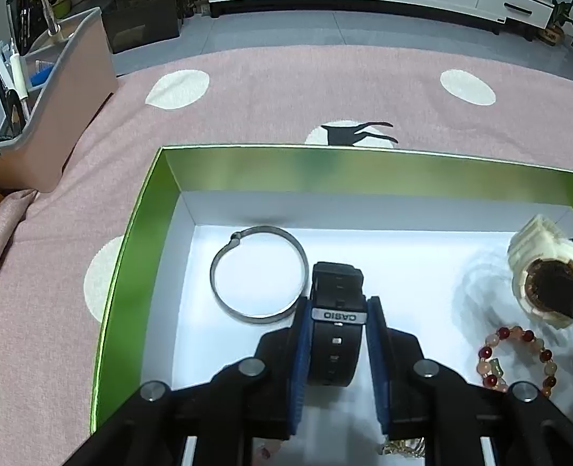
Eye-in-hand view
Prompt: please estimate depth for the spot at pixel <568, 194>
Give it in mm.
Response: 158 mm

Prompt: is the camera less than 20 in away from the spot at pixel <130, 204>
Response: yes

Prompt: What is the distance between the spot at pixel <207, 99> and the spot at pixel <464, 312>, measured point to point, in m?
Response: 0.285 m

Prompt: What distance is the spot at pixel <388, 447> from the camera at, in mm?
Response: 137 mm

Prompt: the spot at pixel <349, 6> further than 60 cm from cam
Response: yes

